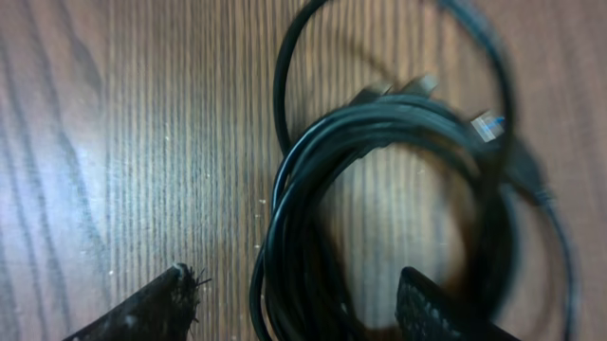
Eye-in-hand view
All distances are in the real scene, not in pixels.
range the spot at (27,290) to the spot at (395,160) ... 17.3 centimeters.
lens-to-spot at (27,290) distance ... 13.3 centimeters.
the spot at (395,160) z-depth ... 14.4 centimeters.
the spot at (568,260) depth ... 14.6 centimeters.
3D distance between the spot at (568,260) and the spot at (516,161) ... 5.4 centimeters.
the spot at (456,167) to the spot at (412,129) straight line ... 3.2 centimeters.
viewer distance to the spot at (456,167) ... 14.0 centimeters.
